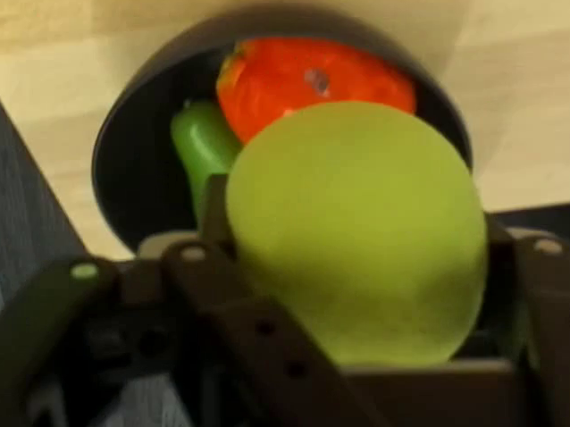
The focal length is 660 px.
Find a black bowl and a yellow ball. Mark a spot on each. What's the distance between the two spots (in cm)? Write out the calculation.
Black bowl: at (140, 183), depth: about 30.9 cm
Yellow ball: at (355, 214), depth: about 12.5 cm
Gap in the image plane: about 6.6 cm
Depth gap = 30.9 - 12.5 = 18.4 cm
Total distance = sqrt(gap in the image plane^2 + depth gap^2) = sqrt(6.6^2 + 18.4^2) = 19.5 cm
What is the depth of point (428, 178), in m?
0.13
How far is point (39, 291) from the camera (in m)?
0.11
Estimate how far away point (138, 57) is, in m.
0.32
